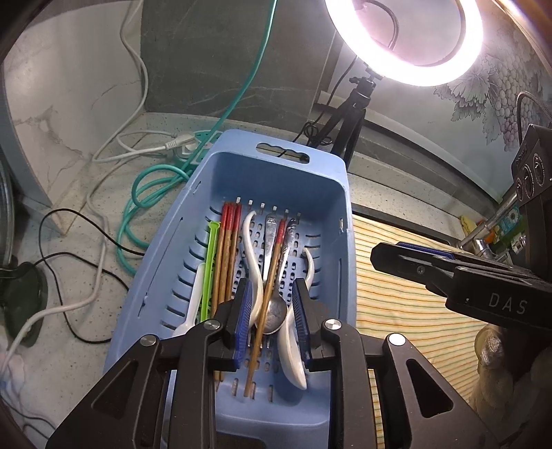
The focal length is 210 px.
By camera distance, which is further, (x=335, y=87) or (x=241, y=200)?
(x=335, y=87)

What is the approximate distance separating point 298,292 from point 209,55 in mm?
395

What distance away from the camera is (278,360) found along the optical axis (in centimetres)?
18.8

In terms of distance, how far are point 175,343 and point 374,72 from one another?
0.352 m

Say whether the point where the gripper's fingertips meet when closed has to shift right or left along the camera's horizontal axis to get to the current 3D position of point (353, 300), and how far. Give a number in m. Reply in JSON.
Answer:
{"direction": "right", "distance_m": 0.069}

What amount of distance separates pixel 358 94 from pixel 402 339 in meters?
0.313

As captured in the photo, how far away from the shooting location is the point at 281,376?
17.7 cm

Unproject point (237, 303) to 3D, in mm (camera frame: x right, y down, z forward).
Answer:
(-16, 35, 96)

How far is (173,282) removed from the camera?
0.199 metres

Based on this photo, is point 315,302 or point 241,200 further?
point 241,200

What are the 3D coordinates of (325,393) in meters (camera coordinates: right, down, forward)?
(0.046, 0.141, 0.139)

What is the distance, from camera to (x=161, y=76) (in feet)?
0.968

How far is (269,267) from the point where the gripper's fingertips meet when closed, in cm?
10.5

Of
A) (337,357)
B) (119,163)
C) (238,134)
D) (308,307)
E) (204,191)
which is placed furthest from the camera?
(119,163)

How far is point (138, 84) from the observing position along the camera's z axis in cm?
29.2

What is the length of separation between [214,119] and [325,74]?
23.6 cm

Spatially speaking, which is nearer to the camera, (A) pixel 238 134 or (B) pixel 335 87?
(A) pixel 238 134

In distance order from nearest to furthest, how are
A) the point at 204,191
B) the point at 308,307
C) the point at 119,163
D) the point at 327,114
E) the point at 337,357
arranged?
1. the point at 337,357
2. the point at 308,307
3. the point at 204,191
4. the point at 119,163
5. the point at 327,114

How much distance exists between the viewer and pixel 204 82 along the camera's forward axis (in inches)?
12.28

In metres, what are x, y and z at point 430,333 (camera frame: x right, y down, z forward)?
(0.213, 0.140, 0.201)

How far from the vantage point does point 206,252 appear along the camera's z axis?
24.3 cm

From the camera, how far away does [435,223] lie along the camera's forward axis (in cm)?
39.8

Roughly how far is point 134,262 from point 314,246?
23.5cm

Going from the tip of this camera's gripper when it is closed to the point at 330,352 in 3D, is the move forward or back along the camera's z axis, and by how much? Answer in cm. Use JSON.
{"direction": "back", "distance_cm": 6.4}

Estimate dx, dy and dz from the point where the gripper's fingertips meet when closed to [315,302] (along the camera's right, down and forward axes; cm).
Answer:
(2.1, 0.0, -3.5)

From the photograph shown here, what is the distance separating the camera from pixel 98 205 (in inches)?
10.11

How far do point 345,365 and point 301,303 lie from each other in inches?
1.66
